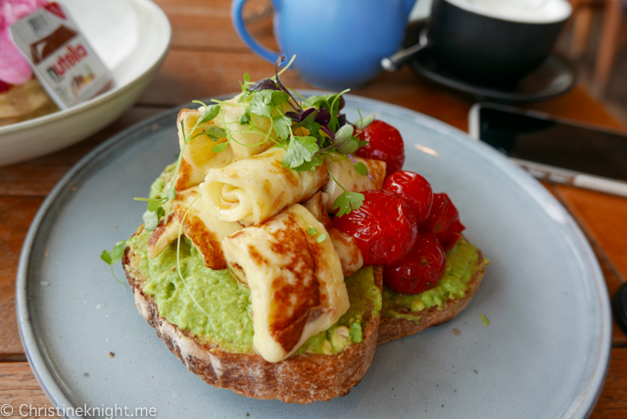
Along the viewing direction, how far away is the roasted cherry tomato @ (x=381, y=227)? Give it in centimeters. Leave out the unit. 23.5
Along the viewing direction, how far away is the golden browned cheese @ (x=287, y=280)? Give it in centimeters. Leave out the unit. 20.6
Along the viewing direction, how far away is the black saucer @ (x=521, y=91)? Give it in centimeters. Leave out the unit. 43.1
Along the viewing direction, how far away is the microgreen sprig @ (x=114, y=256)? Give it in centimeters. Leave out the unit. 25.5
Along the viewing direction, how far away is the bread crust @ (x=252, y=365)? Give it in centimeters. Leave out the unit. 21.4
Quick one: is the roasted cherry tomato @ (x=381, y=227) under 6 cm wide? Yes.
